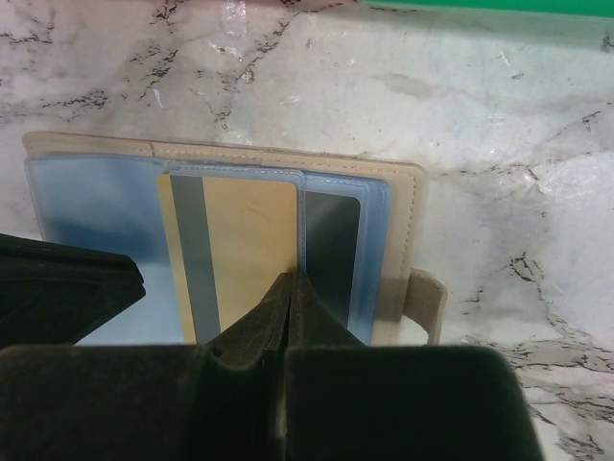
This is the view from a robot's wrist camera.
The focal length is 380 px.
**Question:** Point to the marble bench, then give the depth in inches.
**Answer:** [460, 125], 5 inches

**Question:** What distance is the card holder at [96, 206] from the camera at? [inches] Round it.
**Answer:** 6 inches

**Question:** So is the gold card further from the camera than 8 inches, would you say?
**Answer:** no

